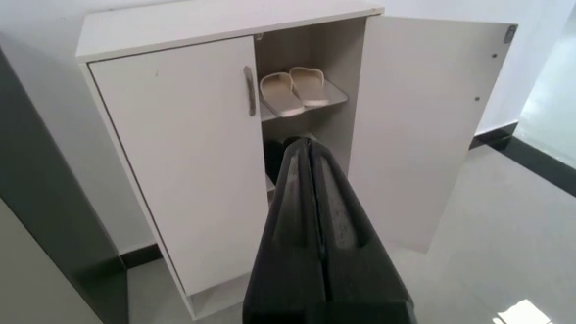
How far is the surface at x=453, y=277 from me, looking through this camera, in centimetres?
91.0 cm
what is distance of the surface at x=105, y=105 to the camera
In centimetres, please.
42.9 cm
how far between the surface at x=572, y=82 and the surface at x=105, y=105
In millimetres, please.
1552 mm
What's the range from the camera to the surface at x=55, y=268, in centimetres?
53.2 cm
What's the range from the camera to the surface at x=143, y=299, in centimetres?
84.5 cm
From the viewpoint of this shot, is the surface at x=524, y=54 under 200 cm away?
yes
